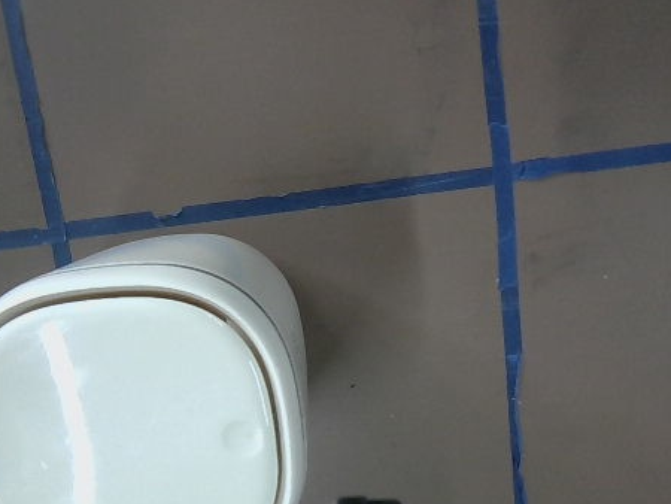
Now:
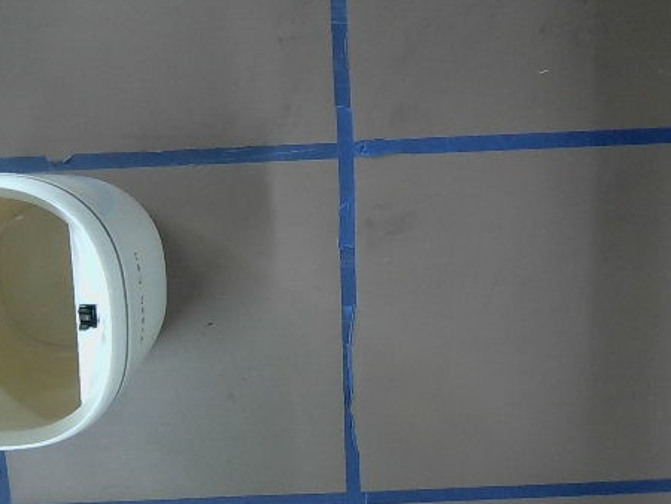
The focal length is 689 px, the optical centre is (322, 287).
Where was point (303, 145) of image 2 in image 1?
[452, 172]
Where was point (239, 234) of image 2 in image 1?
[381, 282]
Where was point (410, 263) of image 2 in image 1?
[585, 299]
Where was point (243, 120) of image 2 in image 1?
[380, 149]
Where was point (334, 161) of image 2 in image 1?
[490, 189]
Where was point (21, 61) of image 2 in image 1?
[117, 105]
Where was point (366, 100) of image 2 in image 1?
[525, 113]
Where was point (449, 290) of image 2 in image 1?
[632, 326]
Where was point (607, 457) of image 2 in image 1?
out of view
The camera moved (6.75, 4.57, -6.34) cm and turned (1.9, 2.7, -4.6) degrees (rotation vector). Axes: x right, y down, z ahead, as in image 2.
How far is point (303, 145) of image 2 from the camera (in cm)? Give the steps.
Match in image 1: (452, 172)
Lens distortion: small
With the camera's turn undone = (452, 172) rotated by (-1.9, -2.7, 4.6) degrees = (426, 206)
Parallax in x = 426 - 303 = 123 px
Pixels from centre = 426 - 322 = 104 px
Depth = (focal length * move right - pixels from centre * move ahead) / parallax = (689 * 6.75 - 104 * (-6.34)) / 123 = (4650.75 - (-659.36)) / 123 = 5310.11 / 123 = 43.2 cm
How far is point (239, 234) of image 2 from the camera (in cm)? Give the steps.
Match in image 1: (381, 282)
Lens distortion: small
With the camera's turn undone = (381, 282) rotated by (-1.9, -2.7, 4.6) degrees = (348, 308)
Parallax in x = 348 - 239 = 109 px
Pixels from centre = 348 - 322 = 26 px
Depth = (focal length * move right - pixels from centre * move ahead) / parallax = (689 * 6.75 - 26 * (-6.34)) / 109 = (4650.75 - (-164.84)) / 109 = 4815.59 / 109 = 44.2 cm
